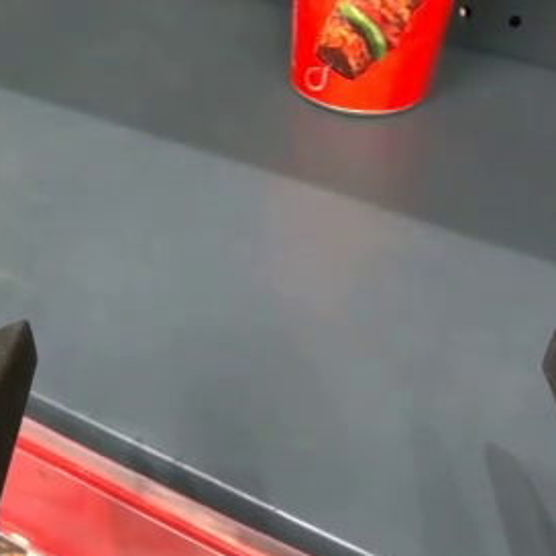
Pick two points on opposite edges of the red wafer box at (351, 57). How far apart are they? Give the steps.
Physical size ≈ 6.0 cm
Edge pixels: (294, 57), (436, 57)
Size in the image = 436 - 294 = 142 px
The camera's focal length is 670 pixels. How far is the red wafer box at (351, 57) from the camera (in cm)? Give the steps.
Depth = focal length · physical size / size in the image = 670 · 6.0 / 142 = 28.3 cm
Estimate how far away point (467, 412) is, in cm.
18.9
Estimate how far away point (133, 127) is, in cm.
27.0
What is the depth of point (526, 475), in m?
0.18
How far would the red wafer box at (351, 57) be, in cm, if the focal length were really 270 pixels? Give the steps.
Depth = focal length · physical size / size in the image = 270 · 6.0 / 142 = 11.4 cm
